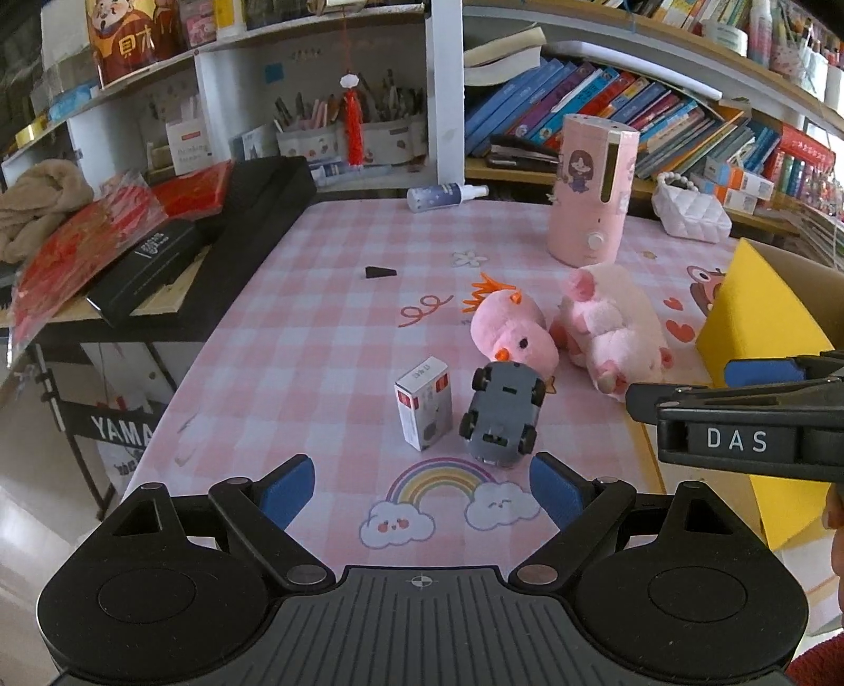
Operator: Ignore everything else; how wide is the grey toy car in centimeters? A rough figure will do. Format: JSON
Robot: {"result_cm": 4}
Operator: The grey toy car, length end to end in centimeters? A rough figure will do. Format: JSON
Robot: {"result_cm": 6}
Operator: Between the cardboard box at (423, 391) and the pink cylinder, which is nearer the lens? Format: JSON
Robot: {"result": "cardboard box"}
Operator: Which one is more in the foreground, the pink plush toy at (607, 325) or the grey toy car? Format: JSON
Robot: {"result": "grey toy car"}
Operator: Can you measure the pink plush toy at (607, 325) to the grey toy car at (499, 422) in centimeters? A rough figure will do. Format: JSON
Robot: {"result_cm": 11}
